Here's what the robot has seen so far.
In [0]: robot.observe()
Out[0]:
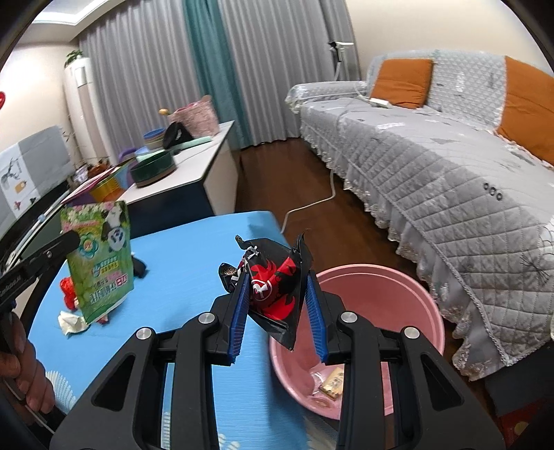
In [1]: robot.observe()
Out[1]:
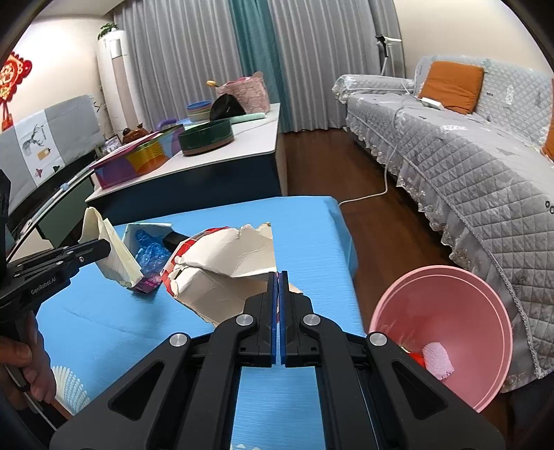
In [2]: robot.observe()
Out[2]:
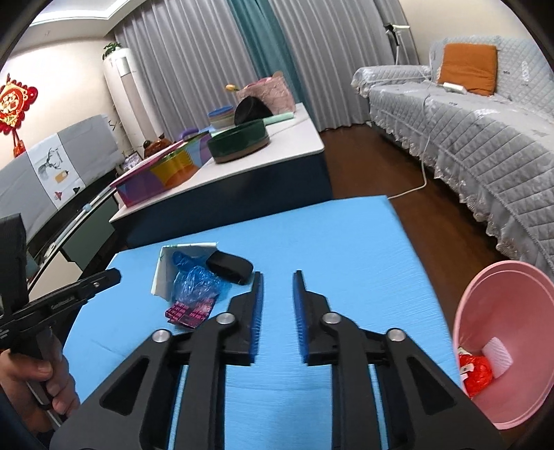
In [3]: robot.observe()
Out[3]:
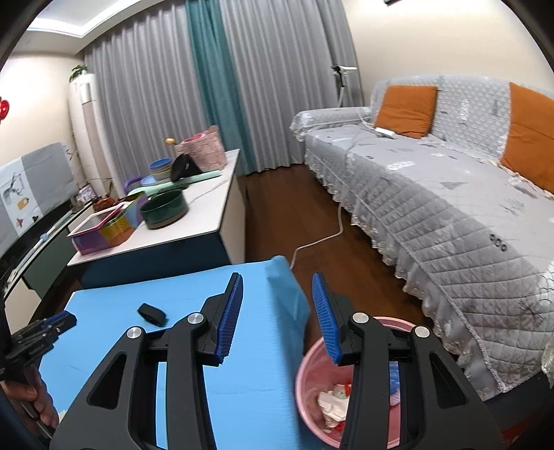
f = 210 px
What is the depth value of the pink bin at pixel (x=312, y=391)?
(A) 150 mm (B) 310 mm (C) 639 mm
(B)
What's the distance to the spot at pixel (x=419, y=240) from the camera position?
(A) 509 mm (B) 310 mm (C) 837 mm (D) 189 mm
(A)
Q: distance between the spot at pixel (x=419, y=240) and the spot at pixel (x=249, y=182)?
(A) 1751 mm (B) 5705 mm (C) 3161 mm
(A)
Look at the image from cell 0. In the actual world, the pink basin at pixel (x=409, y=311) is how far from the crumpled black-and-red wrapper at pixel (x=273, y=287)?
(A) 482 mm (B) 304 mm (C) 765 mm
(B)
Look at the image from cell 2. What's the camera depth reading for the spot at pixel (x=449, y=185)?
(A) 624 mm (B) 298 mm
(A)
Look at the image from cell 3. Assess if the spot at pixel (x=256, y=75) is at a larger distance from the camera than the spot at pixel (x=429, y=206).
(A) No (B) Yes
(B)
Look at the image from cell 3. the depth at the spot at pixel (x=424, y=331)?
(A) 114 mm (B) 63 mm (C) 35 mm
(B)
